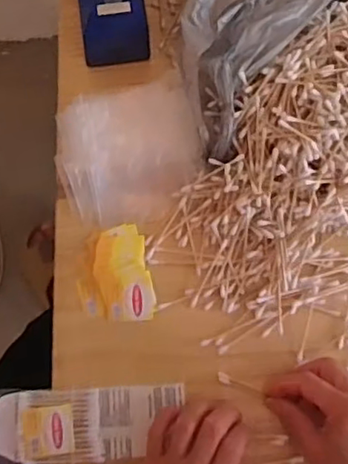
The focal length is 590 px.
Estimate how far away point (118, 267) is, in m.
0.564
